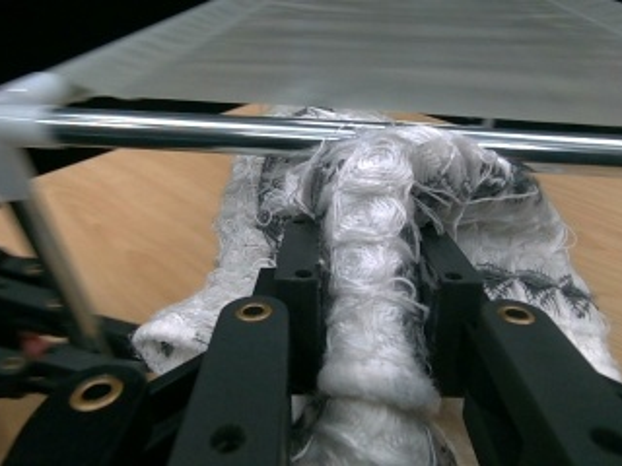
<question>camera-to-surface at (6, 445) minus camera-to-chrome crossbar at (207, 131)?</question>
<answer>13.2 cm</answer>
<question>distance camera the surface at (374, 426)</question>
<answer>7.3 cm</answer>
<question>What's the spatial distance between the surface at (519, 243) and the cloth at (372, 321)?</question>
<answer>5.3 cm</answer>
